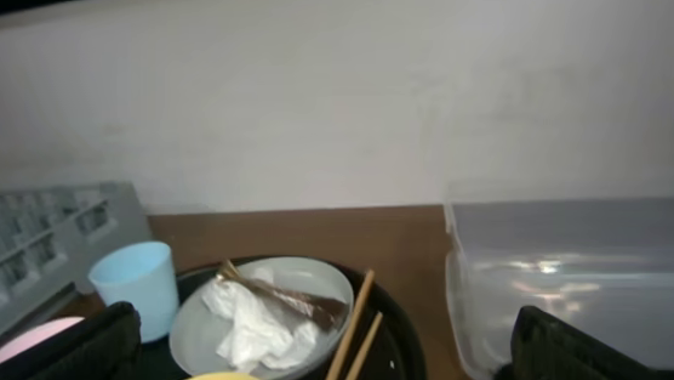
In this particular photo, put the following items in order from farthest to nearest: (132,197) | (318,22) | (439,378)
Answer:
(132,197)
(318,22)
(439,378)

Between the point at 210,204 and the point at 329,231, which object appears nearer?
the point at 329,231

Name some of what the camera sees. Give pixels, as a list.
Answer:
- clear tub [581,279]

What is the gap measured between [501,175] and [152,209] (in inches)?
24.49

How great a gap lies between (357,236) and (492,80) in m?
0.290

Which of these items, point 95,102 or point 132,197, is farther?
point 95,102

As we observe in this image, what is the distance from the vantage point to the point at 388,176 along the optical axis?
633 mm

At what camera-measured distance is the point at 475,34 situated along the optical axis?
0.531m

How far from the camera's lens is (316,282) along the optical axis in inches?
17.85

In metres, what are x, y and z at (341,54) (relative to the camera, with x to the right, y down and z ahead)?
(0.006, -0.199, 0.572)

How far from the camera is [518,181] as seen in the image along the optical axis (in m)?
0.599

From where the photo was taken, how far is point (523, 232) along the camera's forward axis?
446mm

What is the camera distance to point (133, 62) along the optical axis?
636 millimetres

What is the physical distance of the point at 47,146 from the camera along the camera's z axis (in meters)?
0.731

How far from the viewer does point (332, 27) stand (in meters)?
0.559

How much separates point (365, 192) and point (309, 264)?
0.700 feet

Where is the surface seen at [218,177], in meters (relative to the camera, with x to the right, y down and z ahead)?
(-0.209, -0.022, 0.690)

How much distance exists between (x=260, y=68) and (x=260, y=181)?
0.190m
